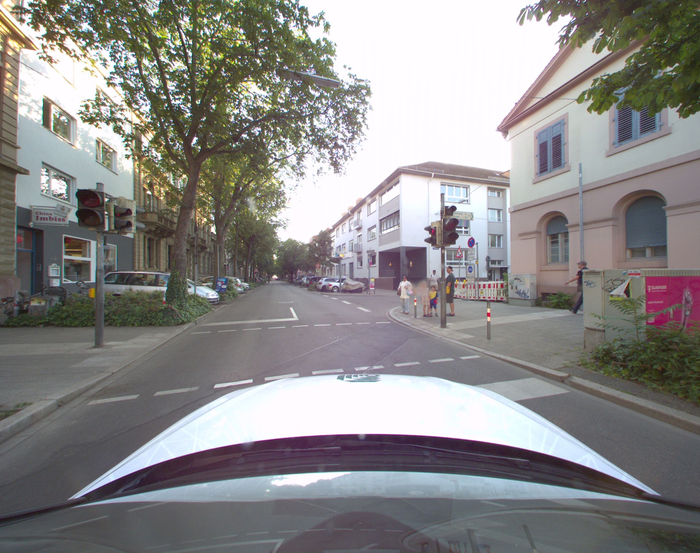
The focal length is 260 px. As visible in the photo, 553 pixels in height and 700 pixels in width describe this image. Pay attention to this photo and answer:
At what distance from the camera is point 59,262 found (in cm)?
1160

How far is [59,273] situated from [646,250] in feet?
74.1

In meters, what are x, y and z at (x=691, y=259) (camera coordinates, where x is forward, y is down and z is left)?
(7.25, -0.42, -9.31)

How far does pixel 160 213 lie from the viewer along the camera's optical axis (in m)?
8.95

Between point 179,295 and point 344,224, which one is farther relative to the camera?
point 344,224

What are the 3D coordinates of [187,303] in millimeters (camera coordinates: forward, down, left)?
(9342, 994, 5972)

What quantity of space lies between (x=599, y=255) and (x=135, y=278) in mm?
18272

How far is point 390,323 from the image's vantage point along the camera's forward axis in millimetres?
8434

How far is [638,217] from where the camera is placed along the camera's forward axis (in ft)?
28.2

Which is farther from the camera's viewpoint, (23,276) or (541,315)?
(23,276)

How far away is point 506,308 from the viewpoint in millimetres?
10691

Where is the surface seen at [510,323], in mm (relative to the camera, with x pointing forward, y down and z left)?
(7735, 1422, -4593)

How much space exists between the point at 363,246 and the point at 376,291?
10.4m

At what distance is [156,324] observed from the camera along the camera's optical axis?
7.78 meters

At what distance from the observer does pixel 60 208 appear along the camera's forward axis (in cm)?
1053

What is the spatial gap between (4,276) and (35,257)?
210 cm

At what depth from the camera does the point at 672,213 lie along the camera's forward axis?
24.8ft

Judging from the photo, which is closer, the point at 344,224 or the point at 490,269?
the point at 490,269

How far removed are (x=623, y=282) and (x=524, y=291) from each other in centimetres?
772

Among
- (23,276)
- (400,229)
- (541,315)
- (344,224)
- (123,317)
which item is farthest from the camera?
(344,224)

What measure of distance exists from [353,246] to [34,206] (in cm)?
3006

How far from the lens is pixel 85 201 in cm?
528

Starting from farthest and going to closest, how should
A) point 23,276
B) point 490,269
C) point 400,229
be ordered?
point 490,269, point 400,229, point 23,276
